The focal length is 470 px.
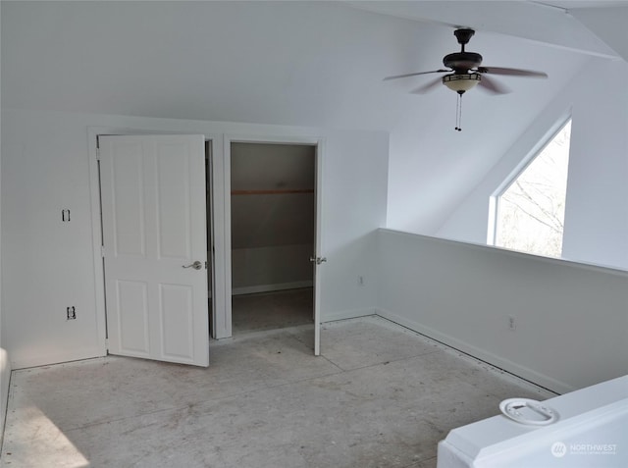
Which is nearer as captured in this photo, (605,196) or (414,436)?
(414,436)

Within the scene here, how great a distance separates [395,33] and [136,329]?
3385 mm

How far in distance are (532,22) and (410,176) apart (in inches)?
103

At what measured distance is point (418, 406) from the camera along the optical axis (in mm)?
3418

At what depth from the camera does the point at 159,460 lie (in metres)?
2.76

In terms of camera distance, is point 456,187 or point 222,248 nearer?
point 222,248

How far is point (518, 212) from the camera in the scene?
6805 mm

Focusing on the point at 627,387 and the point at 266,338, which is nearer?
the point at 627,387

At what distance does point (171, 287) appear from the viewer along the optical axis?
4.07m

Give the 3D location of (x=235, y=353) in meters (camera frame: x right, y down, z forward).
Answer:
(-0.74, 1.11, 4.41)

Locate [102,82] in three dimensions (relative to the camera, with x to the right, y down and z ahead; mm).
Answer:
(-1628, -1163, 3652)

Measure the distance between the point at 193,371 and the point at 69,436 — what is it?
1.15m

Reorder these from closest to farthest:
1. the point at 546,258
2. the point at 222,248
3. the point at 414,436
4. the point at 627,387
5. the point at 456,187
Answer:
the point at 627,387 → the point at 414,436 → the point at 546,258 → the point at 222,248 → the point at 456,187

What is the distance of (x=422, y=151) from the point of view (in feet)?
18.7

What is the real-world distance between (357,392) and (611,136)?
13.6ft

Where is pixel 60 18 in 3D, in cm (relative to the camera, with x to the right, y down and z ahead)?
(-165, -140, 308)

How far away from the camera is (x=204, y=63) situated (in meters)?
3.71

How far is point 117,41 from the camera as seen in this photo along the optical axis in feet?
10.9

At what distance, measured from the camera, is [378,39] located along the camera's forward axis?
3982 millimetres

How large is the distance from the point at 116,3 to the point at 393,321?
13.3 ft

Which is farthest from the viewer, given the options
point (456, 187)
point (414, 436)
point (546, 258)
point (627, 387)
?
point (456, 187)

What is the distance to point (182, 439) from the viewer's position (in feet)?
9.80

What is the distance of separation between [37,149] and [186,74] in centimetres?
136
